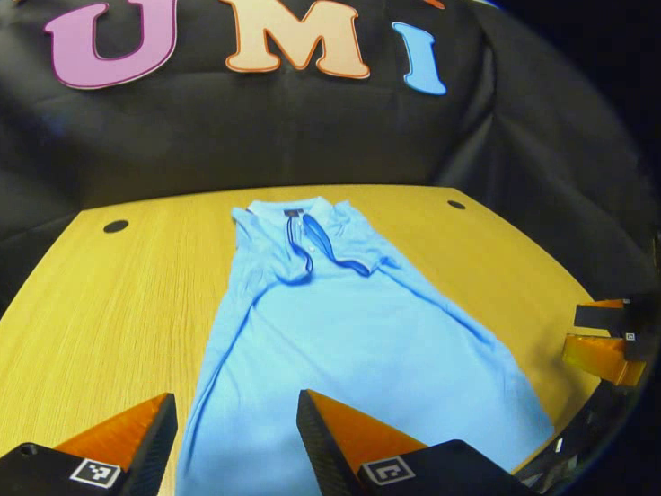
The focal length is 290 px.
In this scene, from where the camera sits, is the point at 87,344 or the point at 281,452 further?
the point at 87,344

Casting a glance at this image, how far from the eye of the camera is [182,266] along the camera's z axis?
14.30 inches

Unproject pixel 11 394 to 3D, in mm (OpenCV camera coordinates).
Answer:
(-309, 167, 110)

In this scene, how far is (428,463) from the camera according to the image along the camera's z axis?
6.6cm

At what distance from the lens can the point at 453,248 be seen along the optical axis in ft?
1.703

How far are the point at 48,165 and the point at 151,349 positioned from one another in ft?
1.880

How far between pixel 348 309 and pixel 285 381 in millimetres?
126

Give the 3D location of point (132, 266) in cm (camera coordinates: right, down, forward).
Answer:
(-28.5, 2.5, 34.5)

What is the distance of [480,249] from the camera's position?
21.18 inches

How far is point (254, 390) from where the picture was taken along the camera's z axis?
0.711 ft

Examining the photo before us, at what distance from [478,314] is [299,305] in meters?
0.256

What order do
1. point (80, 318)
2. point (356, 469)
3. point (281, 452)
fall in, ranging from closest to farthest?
point (356, 469) < point (281, 452) < point (80, 318)

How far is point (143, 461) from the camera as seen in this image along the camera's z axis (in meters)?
0.054

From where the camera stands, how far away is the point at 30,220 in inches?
15.56

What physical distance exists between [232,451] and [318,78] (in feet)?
2.396

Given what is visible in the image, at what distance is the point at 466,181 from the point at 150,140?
962 millimetres

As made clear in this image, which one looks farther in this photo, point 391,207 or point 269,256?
point 391,207

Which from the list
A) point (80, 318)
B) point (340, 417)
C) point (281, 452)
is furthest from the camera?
point (80, 318)

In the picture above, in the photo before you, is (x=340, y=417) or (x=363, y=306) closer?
(x=340, y=417)

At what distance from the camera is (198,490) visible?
12.1cm

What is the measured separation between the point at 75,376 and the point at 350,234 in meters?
0.441

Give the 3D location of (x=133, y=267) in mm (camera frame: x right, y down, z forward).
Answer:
(-282, 26, 343)

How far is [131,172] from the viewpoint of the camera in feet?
1.665
